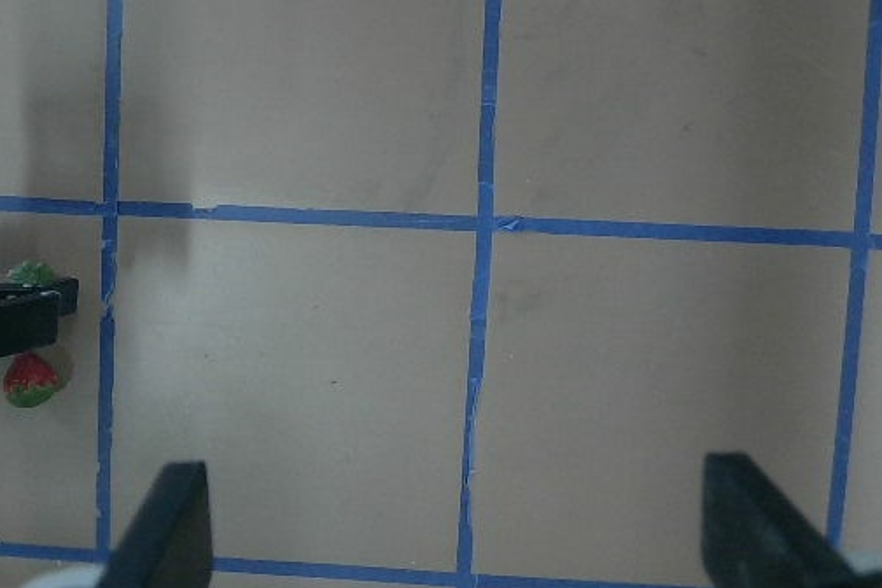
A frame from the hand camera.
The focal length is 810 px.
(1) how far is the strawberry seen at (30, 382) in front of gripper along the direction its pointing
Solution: ~0.345 metres.
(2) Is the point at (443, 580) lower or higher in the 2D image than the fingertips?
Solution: Lower.
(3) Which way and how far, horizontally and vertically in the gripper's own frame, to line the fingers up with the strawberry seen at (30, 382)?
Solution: Left: 0.244 metres; down: 0.105 metres.
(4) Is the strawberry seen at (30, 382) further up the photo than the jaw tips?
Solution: Yes.
